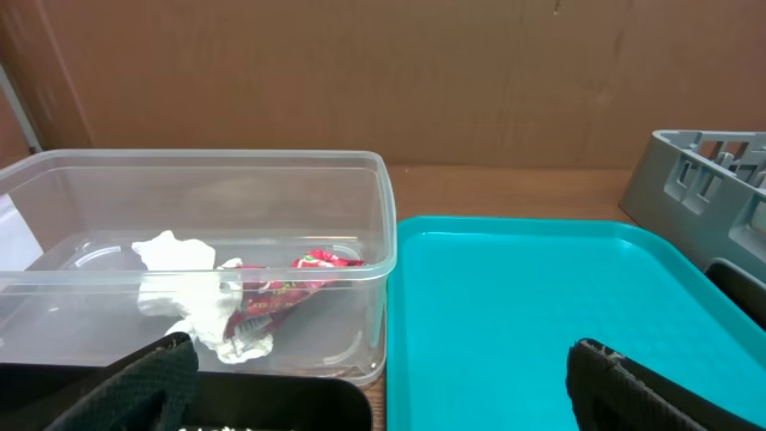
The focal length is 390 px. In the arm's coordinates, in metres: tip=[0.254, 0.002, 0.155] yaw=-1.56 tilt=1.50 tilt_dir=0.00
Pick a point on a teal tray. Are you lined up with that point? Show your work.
Teal tray: at (511, 286)
Spot straight below the gripper: below the image
Error right in the image ≈ 0.129 m
Error up in the image ≈ 0.222 m
Image right, in the arm's axes = (cos(yaw), sin(yaw)) = (cos(-1.56), sin(-1.56)) = (0.011, -1.000)
Image up, in the arm's axes = (-sin(yaw), cos(yaw)) = (1.000, 0.011)
Move = error right × image right + error up × image up = 0.129 × (0.011, -1.000) + 0.222 × (1.000, 0.011) = (0.223, -0.127) m
Goal = tip + move = (0.254, 0.002) + (0.223, -0.127) = (0.477, -0.125) m
Length of the move = √(0.223² + (-0.127)²) = 0.257 m
Lined up (within 0.02 m)? 0.257 ≥ 0.02, so no
